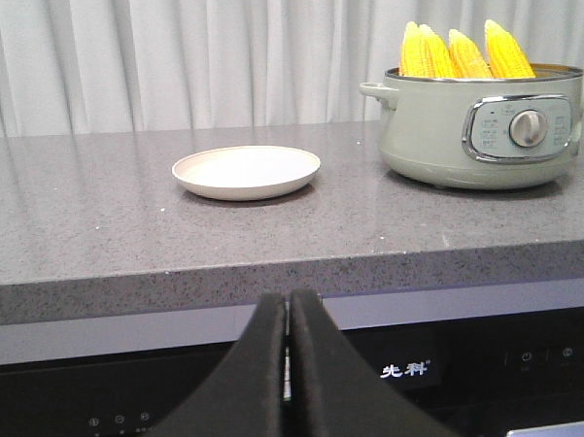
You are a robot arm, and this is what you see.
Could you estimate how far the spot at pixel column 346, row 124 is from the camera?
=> Approximately 102.6cm
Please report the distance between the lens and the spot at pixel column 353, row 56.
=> Approximately 101.5cm
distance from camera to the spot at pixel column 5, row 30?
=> Approximately 91.3cm
